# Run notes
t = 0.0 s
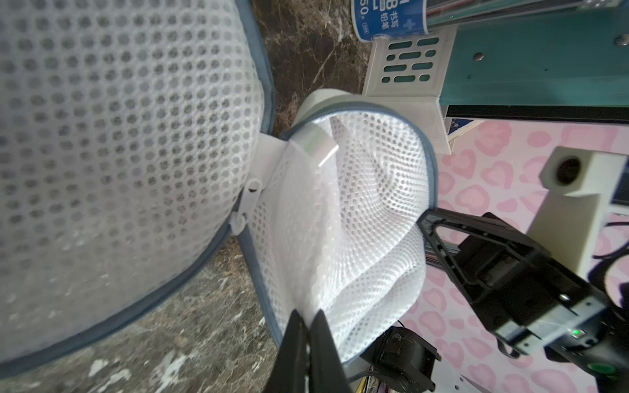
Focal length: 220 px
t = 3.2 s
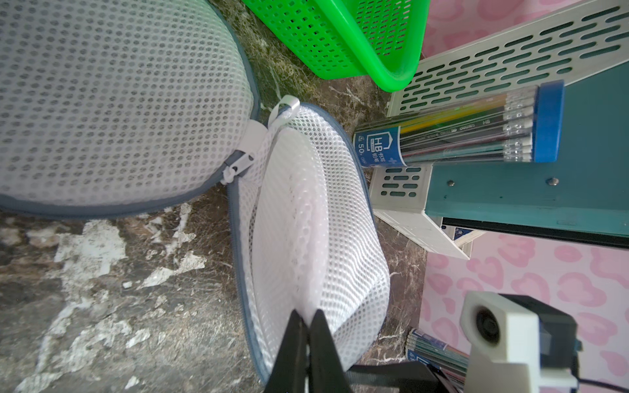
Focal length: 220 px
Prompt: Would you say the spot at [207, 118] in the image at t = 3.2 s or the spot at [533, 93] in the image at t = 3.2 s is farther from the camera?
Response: spot at [533, 93] in the image at t = 3.2 s

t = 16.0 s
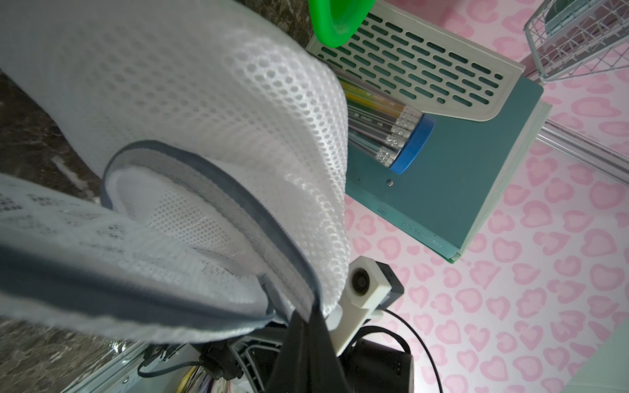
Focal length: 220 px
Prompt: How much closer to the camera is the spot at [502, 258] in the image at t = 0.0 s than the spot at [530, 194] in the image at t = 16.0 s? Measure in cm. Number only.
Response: 42.8

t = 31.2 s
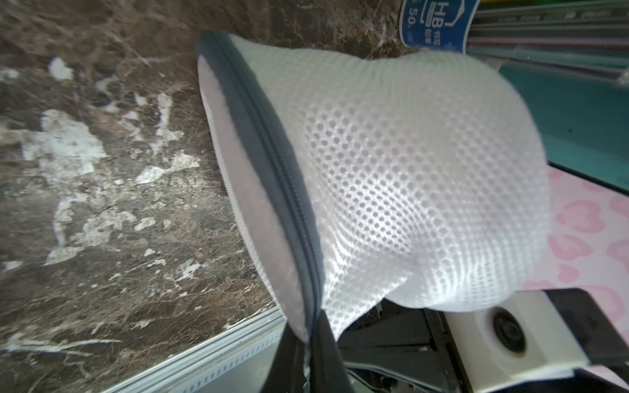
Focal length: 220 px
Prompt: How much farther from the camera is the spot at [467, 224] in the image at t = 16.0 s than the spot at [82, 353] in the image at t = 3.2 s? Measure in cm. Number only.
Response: 13.4

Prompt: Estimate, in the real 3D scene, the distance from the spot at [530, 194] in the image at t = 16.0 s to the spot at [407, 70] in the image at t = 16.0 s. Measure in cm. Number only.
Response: 57.7

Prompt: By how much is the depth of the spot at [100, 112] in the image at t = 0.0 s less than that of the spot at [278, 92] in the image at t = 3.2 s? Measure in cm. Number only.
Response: 15.5

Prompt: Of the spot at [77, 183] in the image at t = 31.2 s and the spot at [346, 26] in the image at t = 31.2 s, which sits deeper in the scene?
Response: spot at [346, 26] in the image at t = 31.2 s

